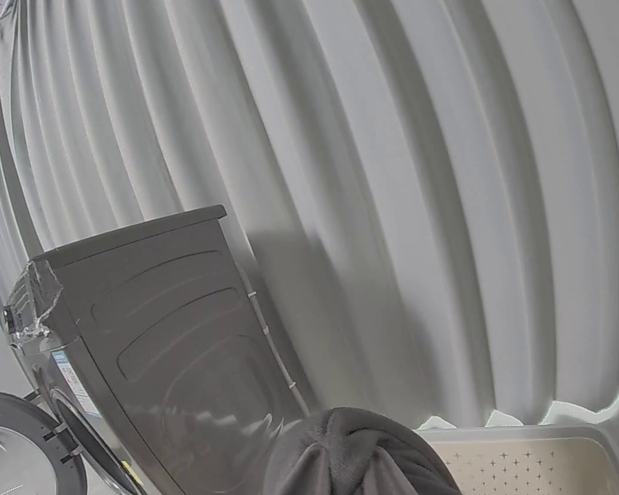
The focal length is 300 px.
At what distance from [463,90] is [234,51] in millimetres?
632

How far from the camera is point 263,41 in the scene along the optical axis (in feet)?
2.19

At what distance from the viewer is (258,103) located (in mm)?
802

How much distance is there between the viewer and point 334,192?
28.65 inches

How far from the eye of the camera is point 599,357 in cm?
51.4

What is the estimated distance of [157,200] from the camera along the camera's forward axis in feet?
3.30

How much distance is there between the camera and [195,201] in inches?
36.65

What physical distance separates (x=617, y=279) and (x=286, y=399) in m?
0.82

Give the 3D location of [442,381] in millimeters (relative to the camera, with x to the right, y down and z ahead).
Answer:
(372, 373, 750)

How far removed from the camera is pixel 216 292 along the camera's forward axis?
599 mm

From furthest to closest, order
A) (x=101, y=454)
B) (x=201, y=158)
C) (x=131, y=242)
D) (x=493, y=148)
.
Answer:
(x=201, y=158) > (x=101, y=454) > (x=493, y=148) > (x=131, y=242)

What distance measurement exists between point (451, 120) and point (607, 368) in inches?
28.31

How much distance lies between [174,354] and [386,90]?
645 mm

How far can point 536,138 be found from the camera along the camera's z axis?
0.53 meters

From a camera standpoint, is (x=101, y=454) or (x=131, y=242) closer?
(x=131, y=242)

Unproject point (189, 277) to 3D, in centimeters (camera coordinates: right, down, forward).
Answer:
(-22.7, 5.3, 55.4)

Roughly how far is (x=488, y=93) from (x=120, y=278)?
2.431 ft

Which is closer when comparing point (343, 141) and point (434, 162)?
point (434, 162)

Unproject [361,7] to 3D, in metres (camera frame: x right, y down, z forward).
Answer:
(0.099, -0.518, 0.558)

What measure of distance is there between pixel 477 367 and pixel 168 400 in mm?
719

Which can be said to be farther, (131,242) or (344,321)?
(344,321)

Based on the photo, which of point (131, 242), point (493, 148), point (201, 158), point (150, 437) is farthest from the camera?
point (201, 158)

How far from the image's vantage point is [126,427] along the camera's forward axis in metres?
0.36
